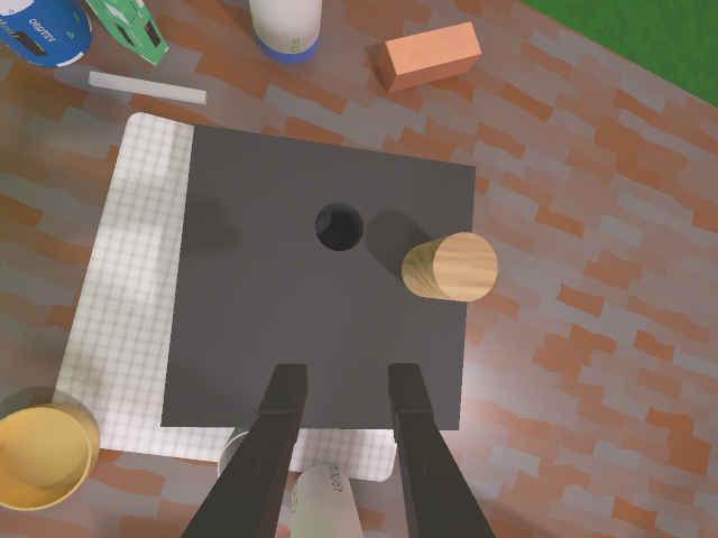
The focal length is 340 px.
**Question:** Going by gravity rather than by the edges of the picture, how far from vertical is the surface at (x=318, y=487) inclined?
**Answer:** roughly 0°

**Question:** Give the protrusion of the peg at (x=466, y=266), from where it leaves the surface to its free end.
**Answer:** roughly 62 mm

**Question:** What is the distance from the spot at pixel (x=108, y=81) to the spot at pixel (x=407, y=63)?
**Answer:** roughly 264 mm

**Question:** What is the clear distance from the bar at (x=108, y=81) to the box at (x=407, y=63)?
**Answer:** roughly 167 mm

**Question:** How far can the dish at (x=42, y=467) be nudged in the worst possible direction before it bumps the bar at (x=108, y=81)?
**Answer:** roughly 267 mm

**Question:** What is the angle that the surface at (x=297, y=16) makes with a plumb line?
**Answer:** roughly 0°

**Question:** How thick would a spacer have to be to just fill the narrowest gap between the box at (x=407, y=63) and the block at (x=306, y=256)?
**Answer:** roughly 93 mm

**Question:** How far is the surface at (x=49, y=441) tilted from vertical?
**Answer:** roughly 90°

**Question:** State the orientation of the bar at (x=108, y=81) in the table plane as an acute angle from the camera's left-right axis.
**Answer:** roughly 5°

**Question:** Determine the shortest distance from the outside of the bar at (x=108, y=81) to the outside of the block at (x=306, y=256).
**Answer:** roughly 54 mm

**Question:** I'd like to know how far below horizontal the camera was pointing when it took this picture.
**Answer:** roughly 80°

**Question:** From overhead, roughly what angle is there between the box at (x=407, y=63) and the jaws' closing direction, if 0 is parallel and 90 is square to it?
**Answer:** roughly 19°

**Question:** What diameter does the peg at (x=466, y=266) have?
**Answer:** roughly 41 mm

